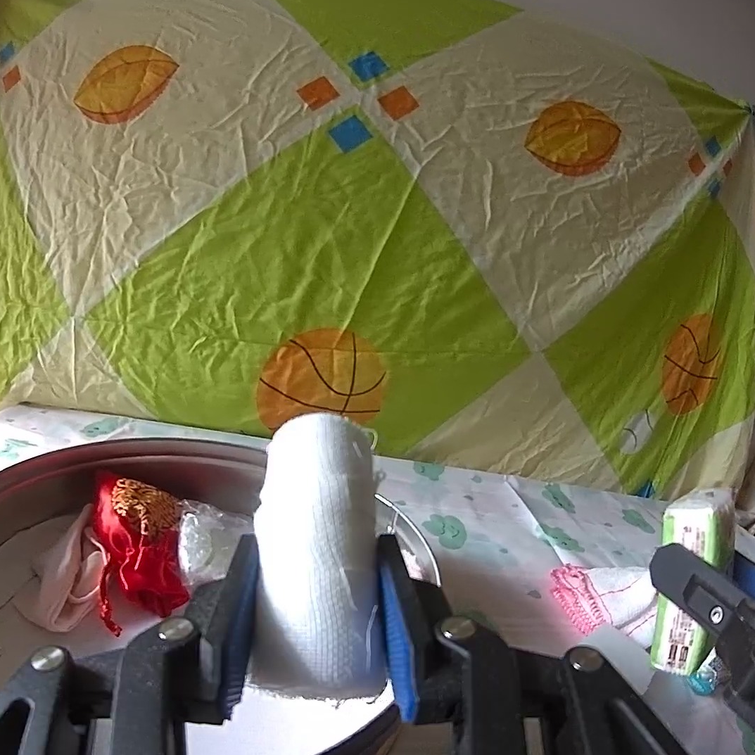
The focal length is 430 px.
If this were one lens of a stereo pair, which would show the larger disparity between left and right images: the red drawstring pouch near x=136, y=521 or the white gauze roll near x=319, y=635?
The white gauze roll

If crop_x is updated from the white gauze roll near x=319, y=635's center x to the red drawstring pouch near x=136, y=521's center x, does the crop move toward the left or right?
Left

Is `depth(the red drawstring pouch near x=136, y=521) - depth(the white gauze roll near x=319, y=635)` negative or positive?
Positive

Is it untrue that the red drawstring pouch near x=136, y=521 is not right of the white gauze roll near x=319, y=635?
No

